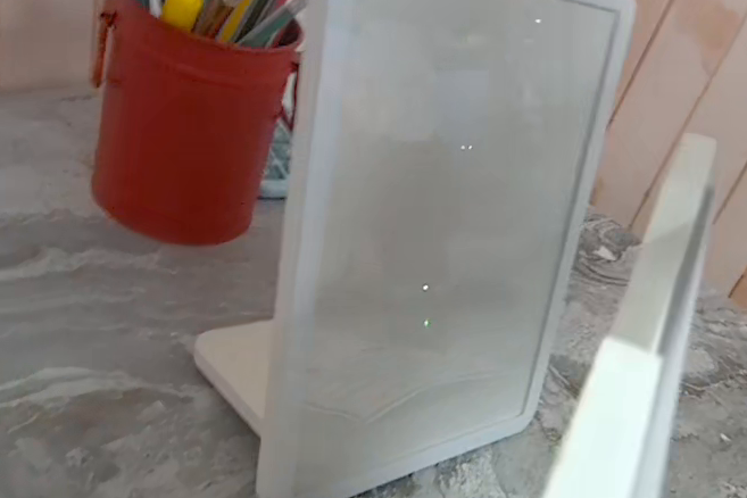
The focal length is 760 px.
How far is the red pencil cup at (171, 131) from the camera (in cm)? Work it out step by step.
Actual span: about 10.8 cm
Endpoints: (143, 233), (197, 39)
Apparent span = sqrt((197 - 143)^2 + (233 - 39)^2) = 201 px
Depth = focal length * actual span / apparent span = 760 * 10.8 / 201 = 40.8 cm
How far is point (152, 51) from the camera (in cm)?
36.8
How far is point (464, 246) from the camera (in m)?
0.324
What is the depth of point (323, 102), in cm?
25.3
